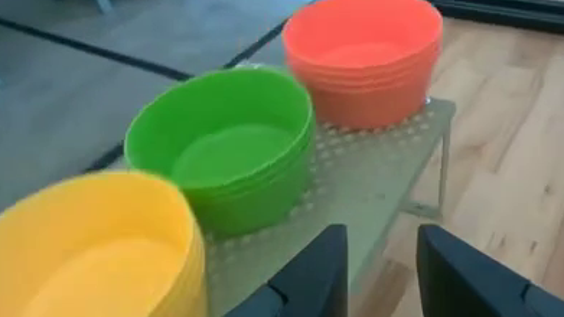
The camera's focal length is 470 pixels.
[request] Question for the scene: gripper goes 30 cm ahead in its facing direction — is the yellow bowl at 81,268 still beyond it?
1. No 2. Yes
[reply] 1.
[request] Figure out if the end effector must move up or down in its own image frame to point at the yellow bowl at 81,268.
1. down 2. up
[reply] 1.
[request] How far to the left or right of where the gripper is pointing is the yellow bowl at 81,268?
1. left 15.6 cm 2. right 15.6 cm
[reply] 1.
